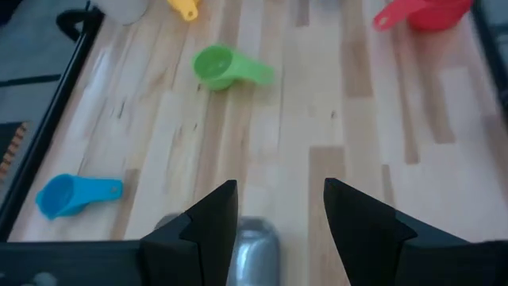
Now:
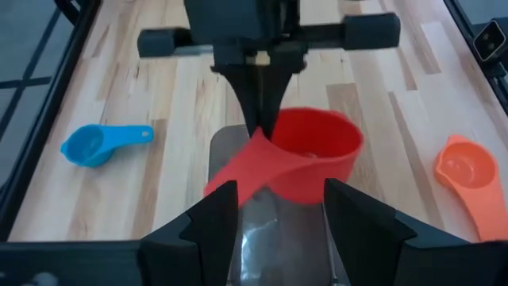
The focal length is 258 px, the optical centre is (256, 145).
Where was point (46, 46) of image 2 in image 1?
hidden
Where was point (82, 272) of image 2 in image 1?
on the gripper
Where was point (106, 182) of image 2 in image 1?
[78, 233]
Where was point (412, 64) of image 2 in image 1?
[419, 128]
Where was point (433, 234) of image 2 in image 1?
on the gripper
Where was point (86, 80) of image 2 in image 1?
[75, 114]
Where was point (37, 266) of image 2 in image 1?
on the gripper
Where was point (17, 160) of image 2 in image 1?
[5, 199]
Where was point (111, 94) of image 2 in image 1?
[95, 134]
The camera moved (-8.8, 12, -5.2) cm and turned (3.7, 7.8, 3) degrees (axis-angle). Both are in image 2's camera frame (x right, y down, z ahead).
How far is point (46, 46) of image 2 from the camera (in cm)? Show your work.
In image 1: hidden, so can't triangulate
Depth ≈ 194.3 cm
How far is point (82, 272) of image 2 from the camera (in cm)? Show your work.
In image 1: it moves with the camera, so can't triangulate
Depth ≈ 3.6 cm
